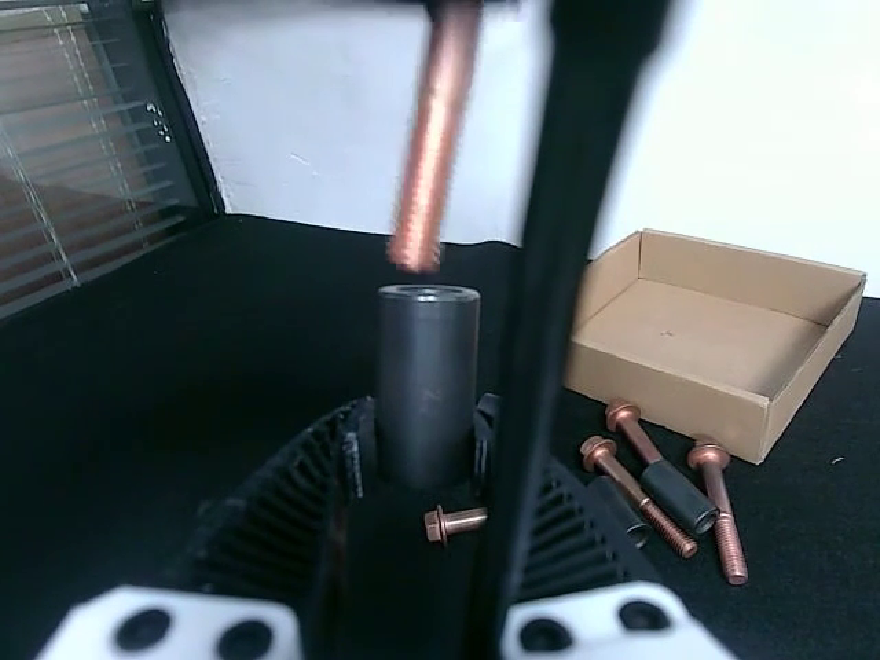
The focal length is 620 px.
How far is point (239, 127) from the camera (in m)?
0.638
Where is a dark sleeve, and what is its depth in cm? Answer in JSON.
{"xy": [428, 378], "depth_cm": 11.5}
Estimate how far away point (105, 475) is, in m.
0.347
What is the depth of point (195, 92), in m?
0.643
